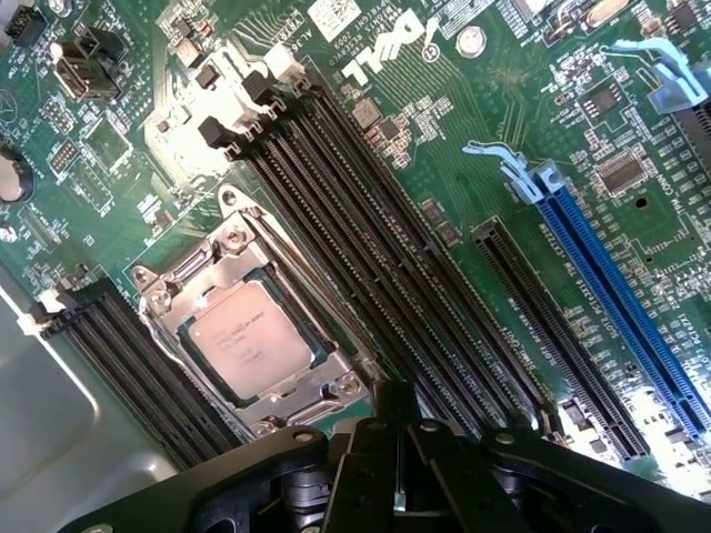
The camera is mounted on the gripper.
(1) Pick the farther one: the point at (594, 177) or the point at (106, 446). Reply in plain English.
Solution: Between the point at (594, 177) and the point at (106, 446), the object deeper in the scene is the point at (106, 446).
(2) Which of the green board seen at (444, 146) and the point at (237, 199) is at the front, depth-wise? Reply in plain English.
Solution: Out of the green board seen at (444, 146) and the point at (237, 199), closest to the camera is the green board seen at (444, 146).
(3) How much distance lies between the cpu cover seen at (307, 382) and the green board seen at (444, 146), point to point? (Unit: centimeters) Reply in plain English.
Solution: The real-world distance between the cpu cover seen at (307, 382) and the green board seen at (444, 146) is approximately 9.8 centimeters.
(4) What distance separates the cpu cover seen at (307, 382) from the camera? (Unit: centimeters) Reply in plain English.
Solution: The cpu cover seen at (307, 382) sits 16.6 centimeters from the camera.
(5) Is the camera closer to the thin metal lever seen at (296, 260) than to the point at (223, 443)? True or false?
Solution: true
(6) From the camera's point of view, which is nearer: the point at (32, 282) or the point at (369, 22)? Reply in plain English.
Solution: In this photo, of the point at (32, 282) and the point at (369, 22), the one closer to the camera is the point at (369, 22).
